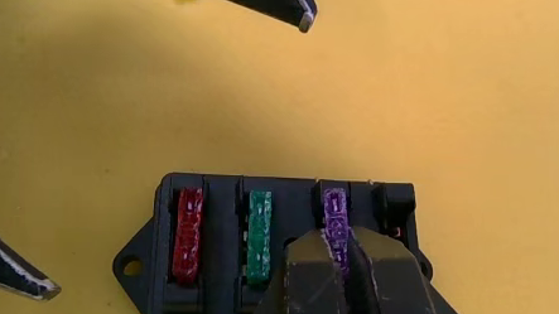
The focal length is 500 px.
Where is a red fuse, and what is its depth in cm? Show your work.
Pixel: (191, 197)
Opposite edges: (184, 284), (190, 188)
Size in the image = √((190 - 184)² + (284 - 188)²) = 96 px
Actual size ≈ 2.3 cm
Depth = focal length · actual size / size in the image = 500 · 2.3 / 96 = 12.0 cm
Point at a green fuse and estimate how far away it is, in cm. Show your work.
Pixel: (259, 238)
Opposite edges: (257, 284), (260, 191)
Size in the image = √((260 - 257)² + (284 - 191)²) = 93 px
Actual size ≈ 2.3 cm
Depth = focal length · actual size / size in the image = 500 · 2.3 / 93 = 12.4 cm
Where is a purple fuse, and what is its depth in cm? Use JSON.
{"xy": [335, 199], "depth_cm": 11.3}
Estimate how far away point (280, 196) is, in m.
0.127
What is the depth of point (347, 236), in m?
0.103
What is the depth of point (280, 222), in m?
0.124
